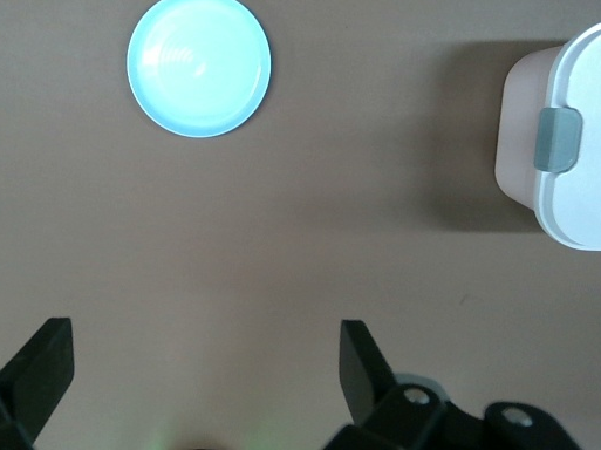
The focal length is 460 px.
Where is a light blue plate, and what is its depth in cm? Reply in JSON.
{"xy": [197, 63], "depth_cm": 59.3}
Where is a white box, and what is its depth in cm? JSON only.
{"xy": [573, 205], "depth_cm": 46.8}
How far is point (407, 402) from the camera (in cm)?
10.2
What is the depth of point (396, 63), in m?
0.59
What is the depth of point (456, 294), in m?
0.66
